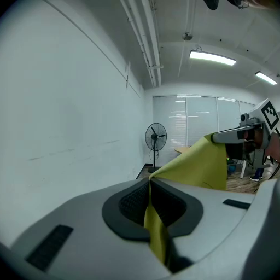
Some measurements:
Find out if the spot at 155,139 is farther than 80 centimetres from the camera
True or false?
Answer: true
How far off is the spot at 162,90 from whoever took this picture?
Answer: 224 centimetres
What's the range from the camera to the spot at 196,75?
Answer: 185 centimetres
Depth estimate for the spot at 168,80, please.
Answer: 215 centimetres
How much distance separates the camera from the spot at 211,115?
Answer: 191 centimetres
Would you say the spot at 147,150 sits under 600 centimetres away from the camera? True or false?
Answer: true
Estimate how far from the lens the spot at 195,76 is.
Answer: 188 centimetres
